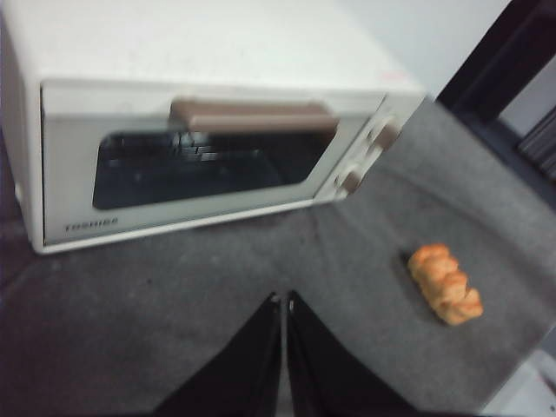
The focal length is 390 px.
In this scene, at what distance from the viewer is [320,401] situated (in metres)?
0.07

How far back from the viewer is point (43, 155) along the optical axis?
9.78 inches

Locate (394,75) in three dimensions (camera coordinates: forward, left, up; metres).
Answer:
(0.392, -0.109, 0.133)

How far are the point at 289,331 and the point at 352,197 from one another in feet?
1.62

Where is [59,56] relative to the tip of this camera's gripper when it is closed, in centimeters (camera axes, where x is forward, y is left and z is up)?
(9.4, 12.4, 11.4)

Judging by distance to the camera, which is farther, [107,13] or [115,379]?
[115,379]

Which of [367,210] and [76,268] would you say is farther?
[367,210]

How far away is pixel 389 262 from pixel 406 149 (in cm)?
30.1

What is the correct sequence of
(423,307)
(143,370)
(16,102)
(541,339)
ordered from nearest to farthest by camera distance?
1. (16,102)
2. (143,370)
3. (423,307)
4. (541,339)

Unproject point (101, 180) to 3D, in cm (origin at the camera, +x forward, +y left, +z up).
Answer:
(29.4, 13.6, 2.1)

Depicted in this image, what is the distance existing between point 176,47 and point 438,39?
123.0 cm

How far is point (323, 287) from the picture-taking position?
451mm

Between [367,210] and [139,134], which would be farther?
[367,210]

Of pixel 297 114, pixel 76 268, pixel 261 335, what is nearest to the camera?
pixel 261 335

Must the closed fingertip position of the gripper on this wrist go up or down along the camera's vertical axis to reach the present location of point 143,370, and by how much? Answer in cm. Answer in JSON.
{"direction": "down", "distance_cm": 10.1}

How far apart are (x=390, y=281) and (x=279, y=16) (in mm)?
334

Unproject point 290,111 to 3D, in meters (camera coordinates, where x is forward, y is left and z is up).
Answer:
(0.295, -0.004, 0.073)

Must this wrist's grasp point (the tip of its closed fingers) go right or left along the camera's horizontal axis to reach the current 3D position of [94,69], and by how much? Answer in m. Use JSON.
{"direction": "left", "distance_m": 0.107}

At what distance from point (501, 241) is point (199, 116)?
608 millimetres

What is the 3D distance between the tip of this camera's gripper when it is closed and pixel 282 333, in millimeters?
198

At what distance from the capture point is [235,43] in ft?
1.00

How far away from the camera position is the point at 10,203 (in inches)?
14.55

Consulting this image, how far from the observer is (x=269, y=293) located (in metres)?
0.42

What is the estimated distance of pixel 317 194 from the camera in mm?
482

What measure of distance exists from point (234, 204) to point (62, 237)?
0.16m

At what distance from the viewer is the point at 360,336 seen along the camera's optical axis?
42.9 cm

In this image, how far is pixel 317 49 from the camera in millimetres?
358
